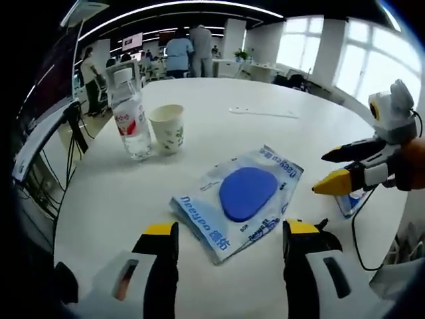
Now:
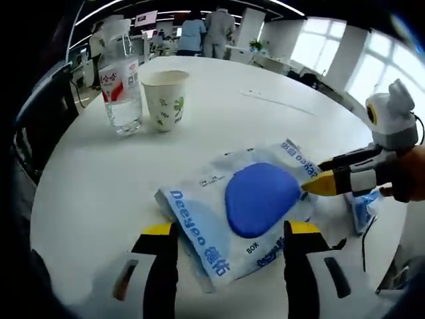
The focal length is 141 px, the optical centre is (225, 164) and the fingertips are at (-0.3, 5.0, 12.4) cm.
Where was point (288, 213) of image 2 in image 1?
[270, 201]
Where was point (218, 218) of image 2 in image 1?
[216, 211]
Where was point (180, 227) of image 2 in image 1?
[189, 220]
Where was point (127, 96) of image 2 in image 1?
[140, 130]
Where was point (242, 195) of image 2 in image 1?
[232, 193]
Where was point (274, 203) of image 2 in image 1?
[257, 194]
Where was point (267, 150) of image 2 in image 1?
[247, 157]
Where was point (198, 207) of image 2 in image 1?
[202, 205]
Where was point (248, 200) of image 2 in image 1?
[236, 196]
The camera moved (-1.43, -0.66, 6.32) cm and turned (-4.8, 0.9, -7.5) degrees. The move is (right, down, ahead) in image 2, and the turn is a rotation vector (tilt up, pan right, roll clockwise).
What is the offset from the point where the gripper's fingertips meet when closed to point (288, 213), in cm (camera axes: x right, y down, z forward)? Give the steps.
Same point in image 1: (270, 201)
Lens distortion: too large to triangulate
Depth by eye ≈ 14.9 cm
Right of the camera ≈ 7.4 cm
Down from the camera ≈ 5.9 cm
From the fingertips = (right, down, depth) − fingertips = (7.4, 5.9, 14.9) − (-0.3, 5.0, 12.4) = (7.7, 0.9, 2.5) cm
Between the fingers? no
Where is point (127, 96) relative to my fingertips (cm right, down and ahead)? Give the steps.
Same point in image 1: (140, 130)
Lens distortion: too large to triangulate
Depth by eye ≈ 13.6 cm
Right of the camera ≈ -12.9 cm
Down from the camera ≈ -9.0 cm
From the fingertips = (right, down, depth) − fingertips = (-12.9, -9.0, 13.6) − (-0.3, 5.0, 12.4) = (-12.6, -14.0, 1.2) cm
Between the fingers? no
